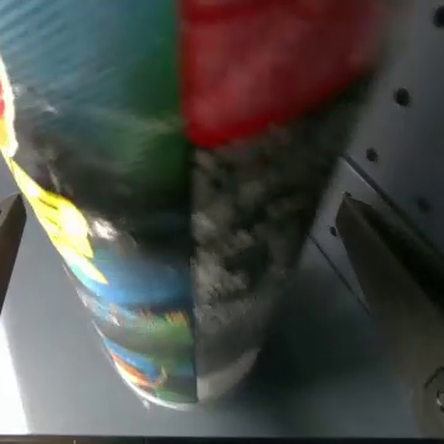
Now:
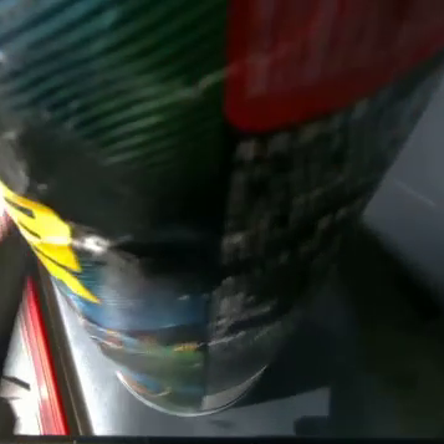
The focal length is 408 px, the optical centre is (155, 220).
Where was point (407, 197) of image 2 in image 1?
hidden
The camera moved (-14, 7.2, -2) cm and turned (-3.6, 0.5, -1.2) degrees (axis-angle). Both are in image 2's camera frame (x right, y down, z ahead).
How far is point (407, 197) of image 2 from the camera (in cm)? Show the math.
Match in image 1: hidden, so can't triangulate
Estimated depth: about 21.2 cm
